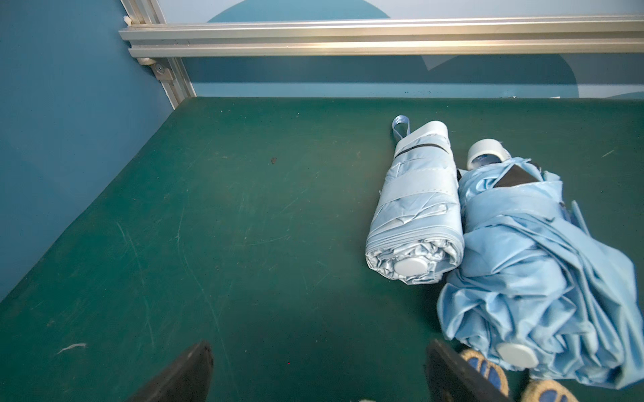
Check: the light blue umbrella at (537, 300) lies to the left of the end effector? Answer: No
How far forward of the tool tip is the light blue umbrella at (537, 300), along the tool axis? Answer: 0.6 in
